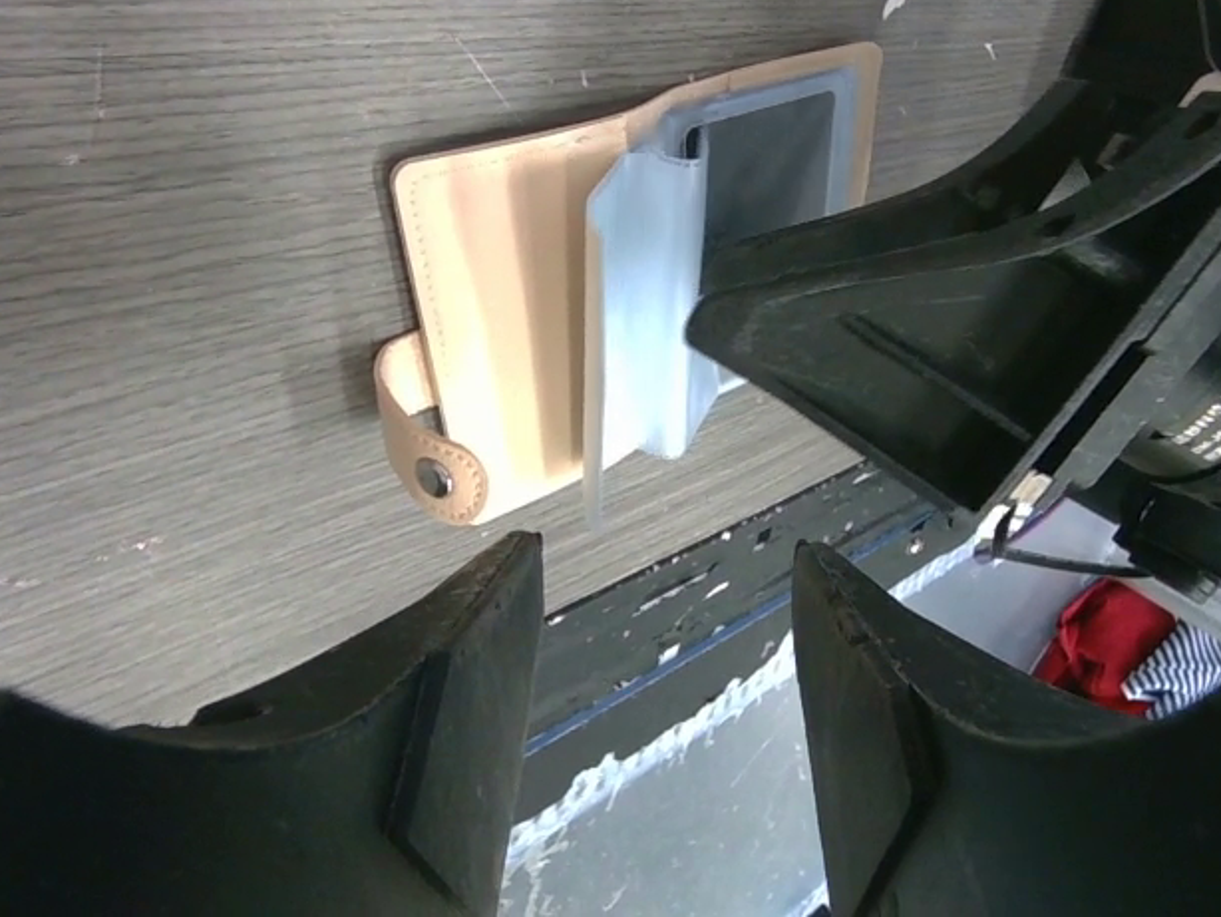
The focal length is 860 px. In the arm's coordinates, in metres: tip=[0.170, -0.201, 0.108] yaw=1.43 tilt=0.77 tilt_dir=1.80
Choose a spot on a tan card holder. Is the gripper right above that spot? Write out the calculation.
Tan card holder: pixel (488, 365)
Where the gripper would land: (406, 350)
Offset right in the image ~ 0.020 m
Offset up in the image ~ -0.009 m
Image right, in the arm's axes = (cos(yaw), sin(yaw)) = (cos(1.43), sin(1.43)) = (0.140, 0.990)
Image up, in the arm's axes = (-sin(yaw), cos(yaw)) = (-0.990, 0.140)
Move = offset right * image right + offset up * image up = 0.020 * (0.140, 0.990) + (-0.009) * (-0.990, 0.140) = (0.012, 0.019) m
New position = tip + move = (0.170, -0.201) + (0.012, 0.019) = (0.182, -0.182) m
Length of the move = sqrt(0.012**2 + 0.019**2) = 0.022 m
Lined up (within 0.02 m)? 0.022 >= 0.02, so no
